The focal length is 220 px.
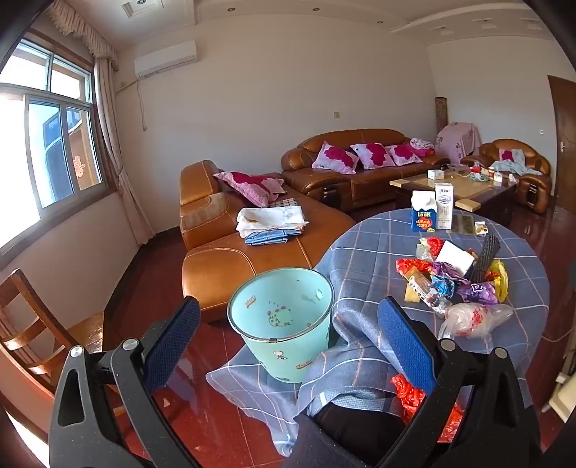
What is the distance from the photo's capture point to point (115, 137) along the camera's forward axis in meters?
1.720

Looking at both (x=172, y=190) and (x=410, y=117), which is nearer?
(x=172, y=190)

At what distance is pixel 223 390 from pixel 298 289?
42.7 centimetres

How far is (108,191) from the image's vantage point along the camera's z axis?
5.665ft

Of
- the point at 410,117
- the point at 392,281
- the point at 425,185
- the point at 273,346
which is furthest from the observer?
the point at 410,117

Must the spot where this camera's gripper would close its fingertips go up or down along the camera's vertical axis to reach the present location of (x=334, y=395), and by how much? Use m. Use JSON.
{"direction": "down", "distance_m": 0.188}

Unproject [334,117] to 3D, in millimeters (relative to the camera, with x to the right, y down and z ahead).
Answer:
(658, -1680, 2785)

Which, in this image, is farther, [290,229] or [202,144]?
[202,144]

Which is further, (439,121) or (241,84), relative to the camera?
(439,121)

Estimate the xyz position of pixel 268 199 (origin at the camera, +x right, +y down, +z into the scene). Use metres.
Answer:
(-0.159, -0.298, 1.776)

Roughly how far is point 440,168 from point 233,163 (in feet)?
8.930

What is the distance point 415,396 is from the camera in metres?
0.190

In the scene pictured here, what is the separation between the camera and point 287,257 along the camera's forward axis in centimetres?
105.0

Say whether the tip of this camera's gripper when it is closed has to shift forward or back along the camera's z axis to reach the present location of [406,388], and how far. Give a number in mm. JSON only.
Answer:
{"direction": "forward", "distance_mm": 76}

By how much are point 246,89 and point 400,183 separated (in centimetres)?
213.8

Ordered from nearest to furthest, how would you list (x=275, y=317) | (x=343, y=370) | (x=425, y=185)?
(x=343, y=370) → (x=275, y=317) → (x=425, y=185)

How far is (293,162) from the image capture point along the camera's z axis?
98.60 inches

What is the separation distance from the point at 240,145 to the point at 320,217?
5.891 ft

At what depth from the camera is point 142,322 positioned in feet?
4.212

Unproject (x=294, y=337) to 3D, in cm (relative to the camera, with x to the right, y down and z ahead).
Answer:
(1.0, 16.7, 34.1)

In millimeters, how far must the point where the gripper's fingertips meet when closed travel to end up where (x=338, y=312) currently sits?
258

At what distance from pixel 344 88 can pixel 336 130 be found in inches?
27.71

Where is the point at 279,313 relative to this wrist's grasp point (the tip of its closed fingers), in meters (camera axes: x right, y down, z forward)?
(-0.023, 0.170, 0.444)

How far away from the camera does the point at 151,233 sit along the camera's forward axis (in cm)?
237.8

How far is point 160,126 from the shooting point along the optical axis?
2123 mm

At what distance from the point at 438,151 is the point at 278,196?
319.2 cm

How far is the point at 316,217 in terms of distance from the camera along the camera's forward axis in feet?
4.293
